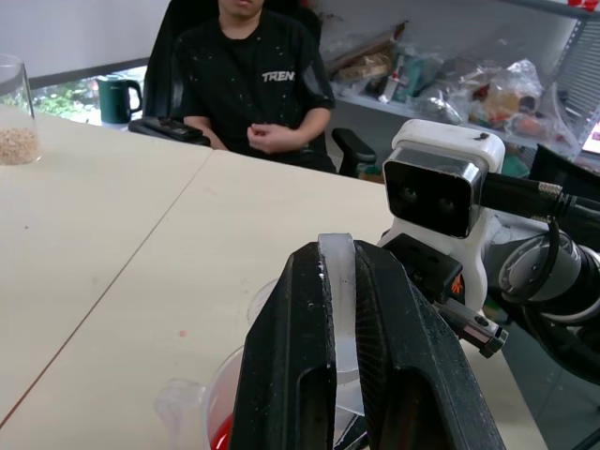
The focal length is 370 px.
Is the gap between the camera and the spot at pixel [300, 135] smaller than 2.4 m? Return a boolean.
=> true
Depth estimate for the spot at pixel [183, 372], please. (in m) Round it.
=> 0.27
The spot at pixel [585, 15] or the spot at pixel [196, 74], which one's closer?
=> spot at pixel [196, 74]
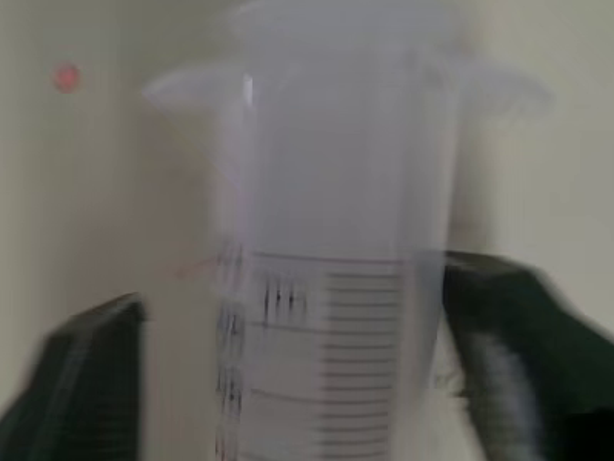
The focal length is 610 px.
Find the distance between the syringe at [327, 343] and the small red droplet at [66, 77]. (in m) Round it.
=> 0.08
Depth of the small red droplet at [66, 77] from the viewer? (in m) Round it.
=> 0.12
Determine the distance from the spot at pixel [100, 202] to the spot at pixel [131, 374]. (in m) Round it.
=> 0.04
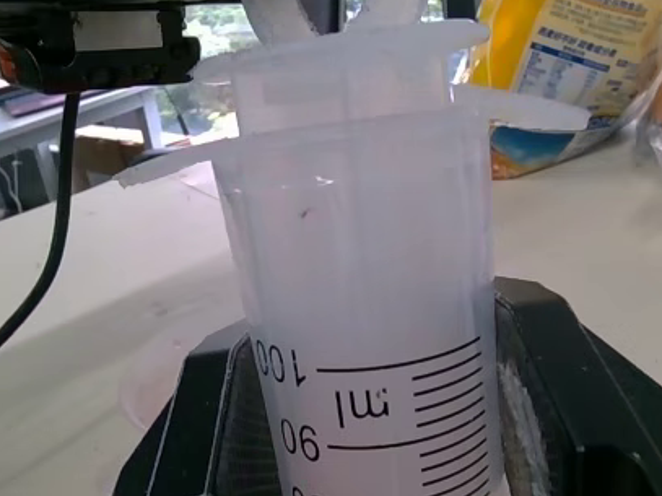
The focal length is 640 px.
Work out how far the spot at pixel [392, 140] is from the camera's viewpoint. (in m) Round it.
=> 0.07
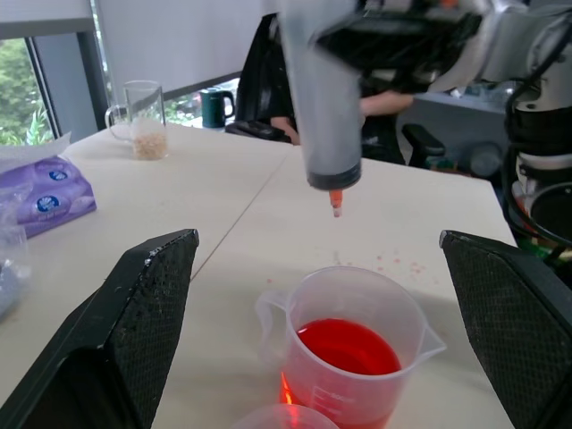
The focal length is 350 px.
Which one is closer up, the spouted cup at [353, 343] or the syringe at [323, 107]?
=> syringe
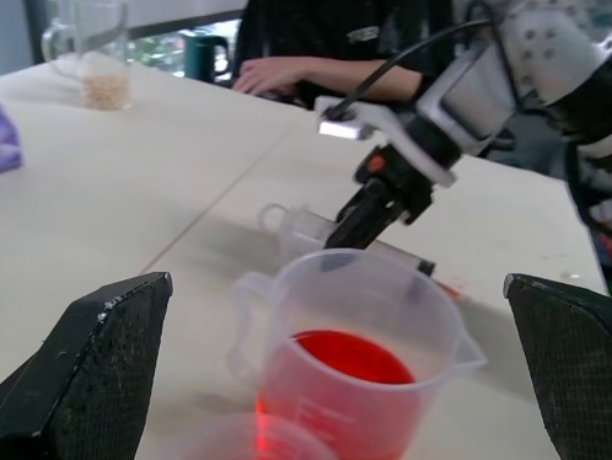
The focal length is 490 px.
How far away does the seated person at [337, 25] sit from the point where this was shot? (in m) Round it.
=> 1.06
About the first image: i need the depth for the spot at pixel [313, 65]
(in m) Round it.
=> 1.03
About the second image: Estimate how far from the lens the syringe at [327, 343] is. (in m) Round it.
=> 0.08
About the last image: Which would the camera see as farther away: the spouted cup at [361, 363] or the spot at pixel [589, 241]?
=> spot at pixel [589, 241]
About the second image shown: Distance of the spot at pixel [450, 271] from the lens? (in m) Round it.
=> 0.09
